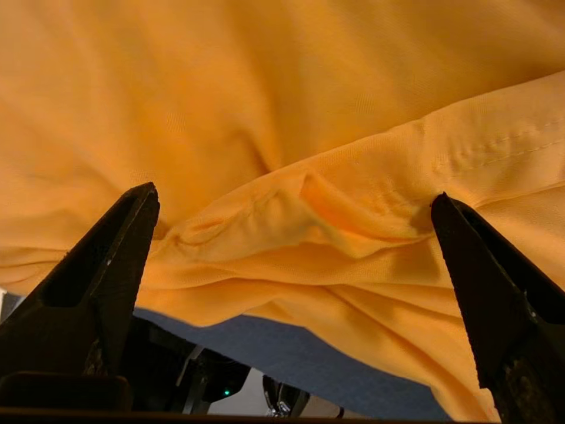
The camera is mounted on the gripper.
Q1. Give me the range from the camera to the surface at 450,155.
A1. 4.4 in.

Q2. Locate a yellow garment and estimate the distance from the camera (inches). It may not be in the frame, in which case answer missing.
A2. 262,118, 5.1 in

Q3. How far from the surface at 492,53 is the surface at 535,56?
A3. 0.4 in.

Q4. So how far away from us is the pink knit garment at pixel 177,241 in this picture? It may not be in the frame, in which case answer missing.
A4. missing

